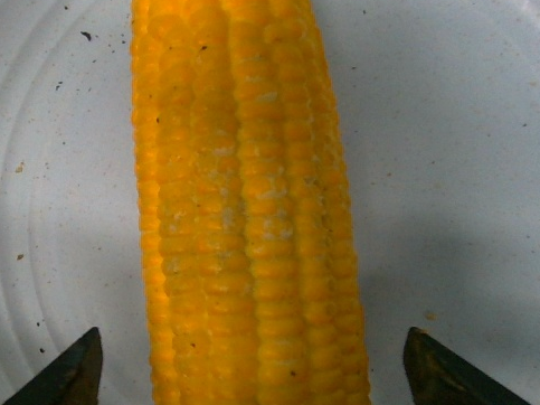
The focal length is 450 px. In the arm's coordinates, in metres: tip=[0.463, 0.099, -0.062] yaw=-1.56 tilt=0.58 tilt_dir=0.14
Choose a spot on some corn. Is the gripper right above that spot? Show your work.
Corn: pixel (247, 246)
Going straight down, the gripper lands at: (243, 339)
Error right in the picture ≈ 0.000 m
Error up in the picture ≈ 0.020 m
Picture right, in the arm's axes = (cos(yaw), sin(yaw)) = (cos(-1.56), sin(-1.56)) = (0.011, -1.000)
Picture up, in the arm's axes = (-sin(yaw), cos(yaw)) = (1.000, 0.011)
Move = error right × picture right + error up × picture up = 0.000 × (0.011, -1.000) + 0.020 × (1.000, 0.011) = (0.020, 0.000) m
Target = tip + move = (0.463, 0.099) + (0.020, 0.000) = (0.483, 0.099) m
Length of the move = √(0.020² + 0.000²) = 0.02000 m
Lined up (within 0.02 m)? 0.02000 ≥ 0.02, so no
